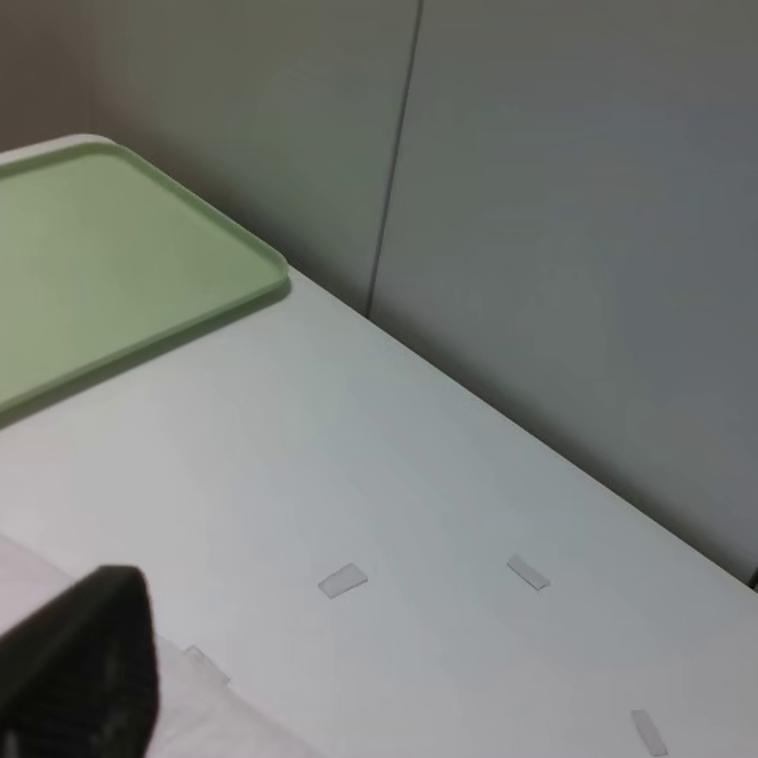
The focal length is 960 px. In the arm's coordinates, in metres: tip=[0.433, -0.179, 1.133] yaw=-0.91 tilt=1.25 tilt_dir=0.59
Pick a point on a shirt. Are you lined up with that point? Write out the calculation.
Shirt: pixel (229, 738)
Where the gripper would land if it went straight down: below the image
Offset right in the image ~ -0.048 m
Offset up in the image ~ 0.182 m
Image right, in the arm's axes = (cos(yaw), sin(yaw)) = (cos(-0.91), sin(-0.91)) = (0.614, -0.790)
Image up, in the arm's axes = (-sin(yaw), cos(yaw)) = (0.790, 0.614)
Move = offset right * image right + offset up * image up = -0.048 * (0.614, -0.790) + 0.182 * (0.790, 0.614) = (0.114, 0.150) m
Goal = tip + move = (0.433, -0.179) + (0.114, 0.150) = (0.547, -0.029) m
Length of the move = sqrt(0.114**2 + 0.150**2) = 0.188 m
Lined up (within 0.02 m)? 0.188 >= 0.02, so no
